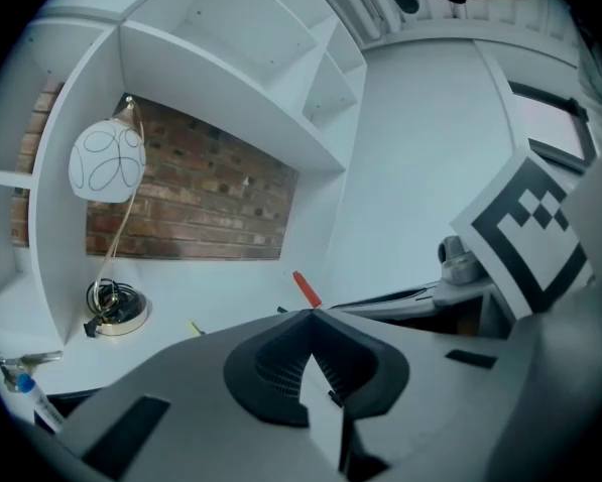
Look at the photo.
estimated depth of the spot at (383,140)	20.1 inches.
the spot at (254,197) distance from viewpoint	23.8 inches.
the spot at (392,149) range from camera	19.5 inches.
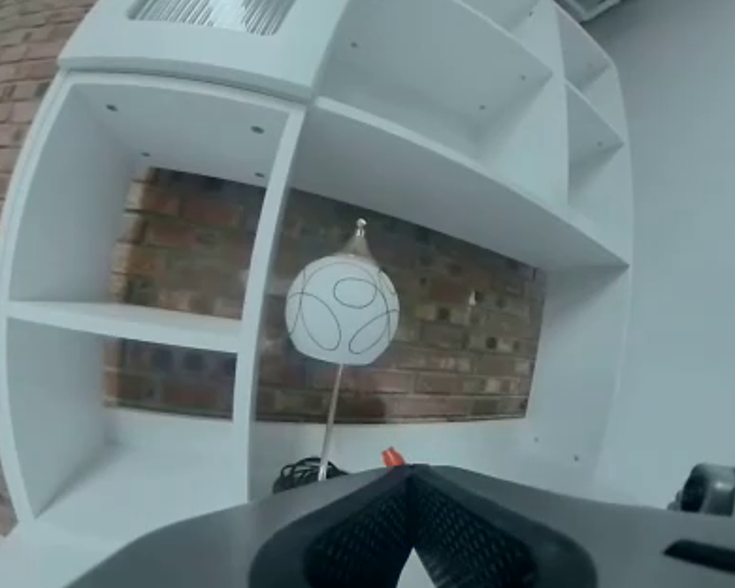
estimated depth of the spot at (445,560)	2.7 inches.
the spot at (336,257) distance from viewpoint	12.3 inches.
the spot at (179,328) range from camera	9.7 inches.
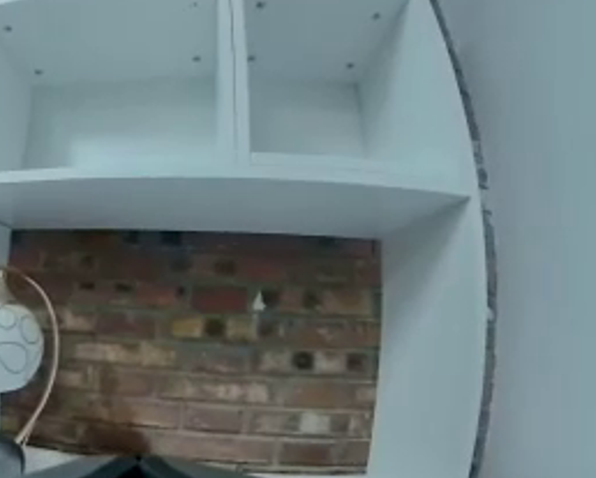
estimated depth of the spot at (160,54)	22.6 inches.
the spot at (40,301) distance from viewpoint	21.3 inches.
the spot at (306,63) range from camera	26.0 inches.
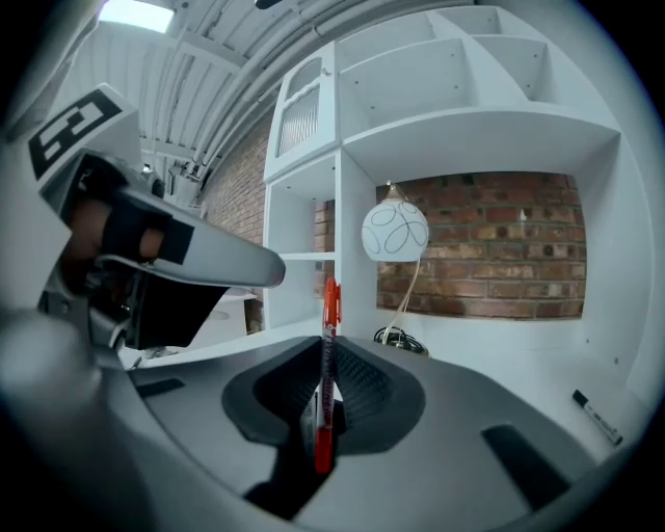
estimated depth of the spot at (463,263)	15.7 inches.
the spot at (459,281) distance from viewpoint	15.9 inches.
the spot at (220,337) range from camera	35.4 inches.
